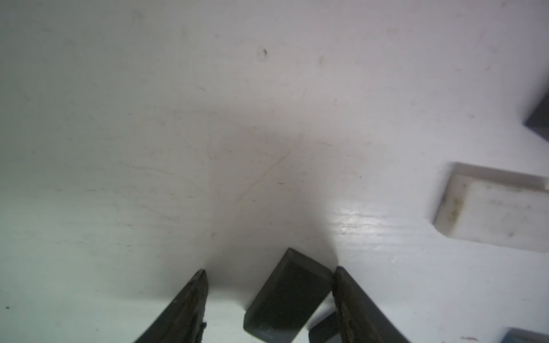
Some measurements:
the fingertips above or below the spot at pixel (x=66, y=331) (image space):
above
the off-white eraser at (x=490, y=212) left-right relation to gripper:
right
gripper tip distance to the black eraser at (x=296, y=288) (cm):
1.4
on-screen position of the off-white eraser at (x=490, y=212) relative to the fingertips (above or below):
above
